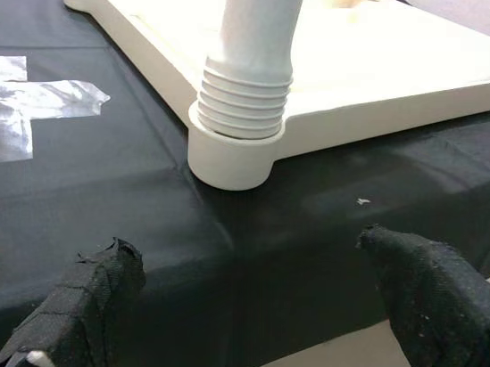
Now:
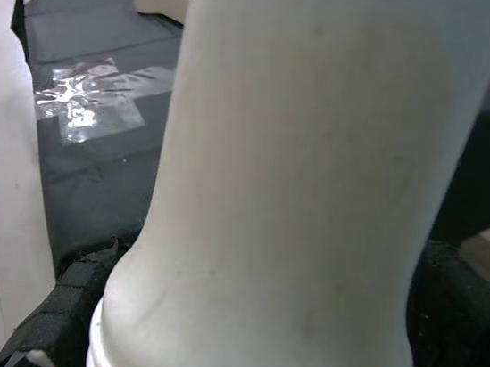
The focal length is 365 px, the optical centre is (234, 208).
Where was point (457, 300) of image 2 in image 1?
on the gripper
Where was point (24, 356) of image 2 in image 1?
on the gripper
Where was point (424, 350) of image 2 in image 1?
on the gripper
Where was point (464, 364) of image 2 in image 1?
on the gripper
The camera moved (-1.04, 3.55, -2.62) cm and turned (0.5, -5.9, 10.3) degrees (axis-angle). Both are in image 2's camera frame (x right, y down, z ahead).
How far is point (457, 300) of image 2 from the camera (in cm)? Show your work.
Same point in image 1: it moves with the camera, so can't triangulate
Estimated depth ≈ 6.6 cm
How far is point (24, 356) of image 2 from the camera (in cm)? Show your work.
Same point in image 1: it moves with the camera, so can't triangulate
Estimated depth ≈ 5.8 cm
